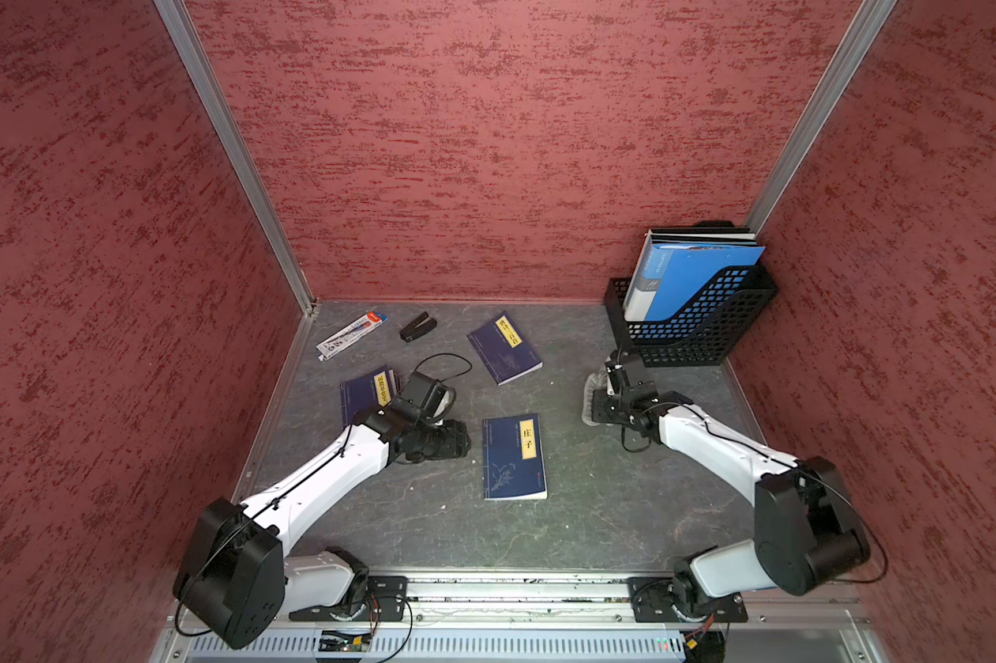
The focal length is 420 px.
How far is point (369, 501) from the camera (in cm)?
87.3
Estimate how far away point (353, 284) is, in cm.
121.7
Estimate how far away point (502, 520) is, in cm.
84.8
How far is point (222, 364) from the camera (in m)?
0.878
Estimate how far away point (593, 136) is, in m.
0.883
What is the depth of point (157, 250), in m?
0.708
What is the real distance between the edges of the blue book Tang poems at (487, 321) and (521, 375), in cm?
18.8
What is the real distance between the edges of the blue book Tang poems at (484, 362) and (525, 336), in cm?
12.9
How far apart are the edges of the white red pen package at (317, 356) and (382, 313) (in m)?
0.209
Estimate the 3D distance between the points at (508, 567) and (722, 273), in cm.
78.3
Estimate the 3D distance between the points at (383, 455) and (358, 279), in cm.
76.4
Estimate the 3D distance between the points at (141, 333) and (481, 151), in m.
0.716
